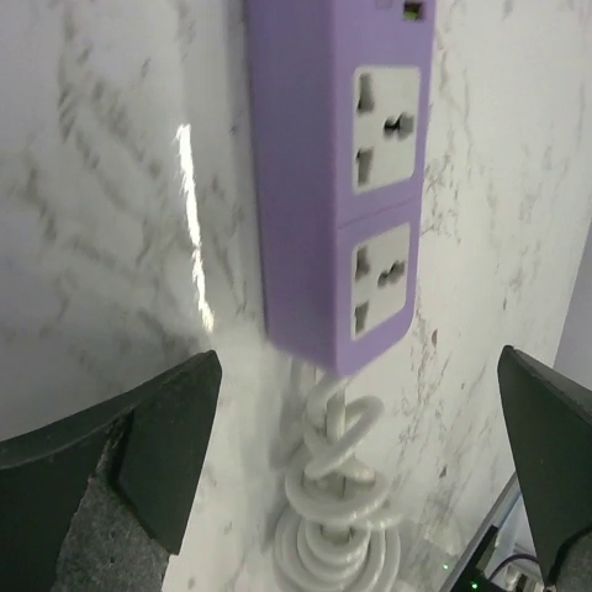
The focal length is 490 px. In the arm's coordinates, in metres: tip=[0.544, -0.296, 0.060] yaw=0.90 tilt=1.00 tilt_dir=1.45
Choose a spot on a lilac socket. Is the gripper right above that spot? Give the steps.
Lilac socket: pixel (307, 43)
Going straight down, the gripper lands at: (319, 343)
Offset right in the picture ≈ -0.001 m
Offset up in the picture ≈ 0.087 m
Picture right, in the arm's axes = (cos(yaw), sin(yaw)) = (cos(0.90), sin(0.90)) = (0.622, 0.783)
Picture up, in the arm's axes = (-sin(yaw), cos(yaw)) = (-0.783, 0.622)
Move = offset right · picture right + offset up · picture up = -0.001 · (0.622, 0.783) + 0.087 · (-0.783, 0.622) = (-0.069, 0.053) m
Target = tip + move = (0.544, -0.296) + (-0.069, 0.053) = (0.475, -0.243) m
Distance to move = √((-0.069)² + 0.053²) = 0.087 m
Lined up (within 0.02 m)? 0.087 ≥ 0.02, so no
